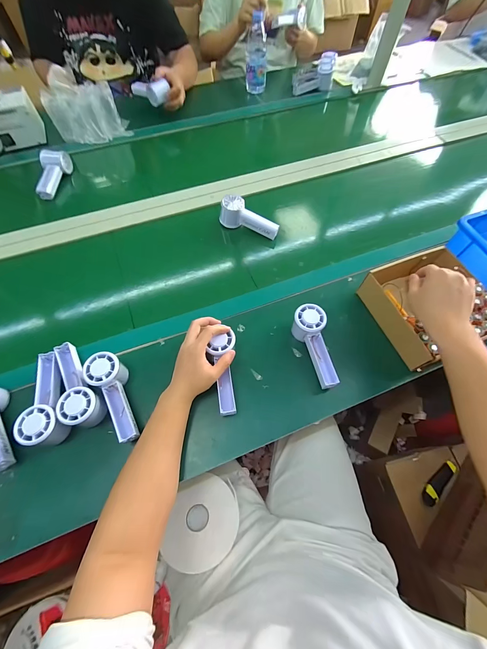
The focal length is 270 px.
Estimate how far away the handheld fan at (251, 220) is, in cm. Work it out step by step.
Endpoints: (220, 210), (279, 226)
Actual size ≈ 14.9 cm
Size in pixels = sqrt((279 - 220)^2 + (226 - 210)^2) = 61 px
Distance from the camera = focal length * actual size / size in pixels = 270 * 14.9 / 61 = 66.0 cm
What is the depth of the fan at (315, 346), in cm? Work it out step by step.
Endpoints: (306, 303), (323, 390)
Actual size ≈ 16.7 cm
Size in pixels = sqrt((323 - 306)^2 + (390 - 303)^2) = 89 px
Distance from the camera = focal length * actual size / size in pixels = 270 * 16.7 / 89 = 50.7 cm
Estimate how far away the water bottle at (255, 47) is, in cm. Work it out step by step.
Endpoints: (255, 10), (255, 95)
Actual size ≈ 29.9 cm
Size in pixels = 95 - 10 = 85 px
Distance from the camera = focal length * actual size / size in pixels = 270 * 29.9 / 85 = 95.0 cm
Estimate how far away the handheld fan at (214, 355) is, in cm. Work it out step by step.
Endpoints: (221, 334), (222, 416)
Actual size ≈ 14.2 cm
Size in pixels = sqrt((222 - 221)^2 + (416 - 334)^2) = 82 px
Distance from the camera = focal length * actual size / size in pixels = 270 * 14.2 / 82 = 46.8 cm
